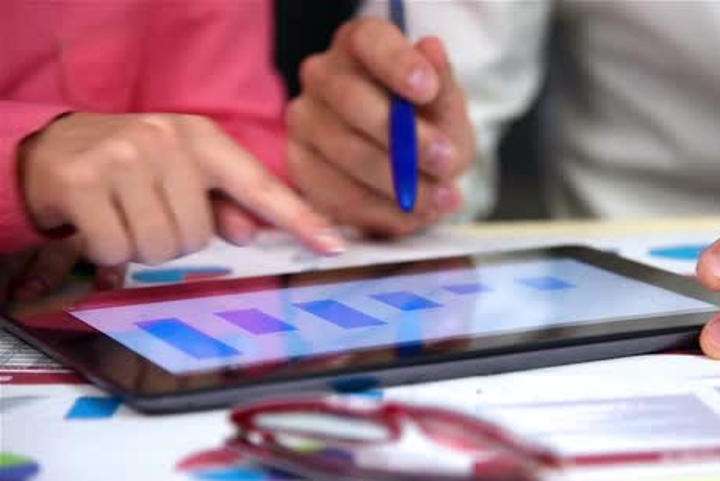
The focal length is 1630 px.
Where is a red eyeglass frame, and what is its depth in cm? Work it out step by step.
Location: (393, 426)
Endpoints: (234, 411), (562, 461)
Apparent size = sqrt((562 - 234)^2 + (461 - 411)^2) = 332 px
Real size ≈ 11.4 cm
Distance = focal length * real size / apparent size = 1630 * 11.4 / 332 = 56.0 cm
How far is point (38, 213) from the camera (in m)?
0.754
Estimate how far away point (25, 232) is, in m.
0.762
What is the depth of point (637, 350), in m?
0.682
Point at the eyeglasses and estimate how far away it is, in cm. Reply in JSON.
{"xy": [399, 453], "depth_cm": 55.8}
